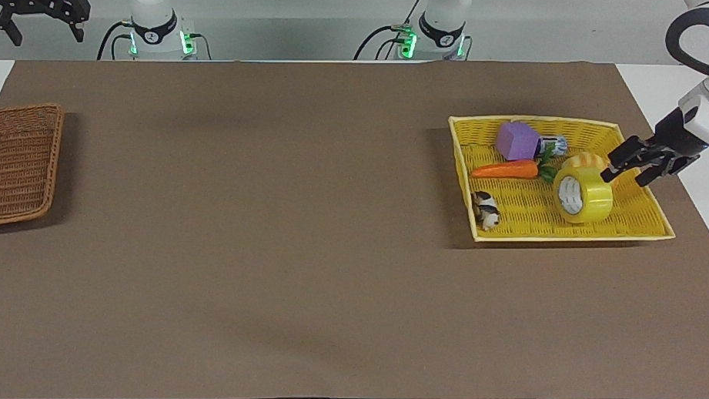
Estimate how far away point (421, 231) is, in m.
0.965
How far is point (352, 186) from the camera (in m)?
1.023
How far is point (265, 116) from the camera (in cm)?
113.8
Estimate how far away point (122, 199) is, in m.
0.998
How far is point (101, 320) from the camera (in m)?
0.850
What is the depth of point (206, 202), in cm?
99.6
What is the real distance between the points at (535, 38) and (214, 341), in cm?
186.9
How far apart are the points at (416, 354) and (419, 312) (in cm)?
7.5
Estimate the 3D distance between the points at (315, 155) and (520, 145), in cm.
44.0
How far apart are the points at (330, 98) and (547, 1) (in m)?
1.227
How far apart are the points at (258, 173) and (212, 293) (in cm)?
27.7
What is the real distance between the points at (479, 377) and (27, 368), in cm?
77.0
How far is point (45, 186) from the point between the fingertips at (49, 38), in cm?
36.1
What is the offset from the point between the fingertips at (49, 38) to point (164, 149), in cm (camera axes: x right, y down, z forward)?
8.0, 16.9, 35.9
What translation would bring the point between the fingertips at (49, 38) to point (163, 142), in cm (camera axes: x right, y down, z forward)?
7.4, 15.1, 37.5
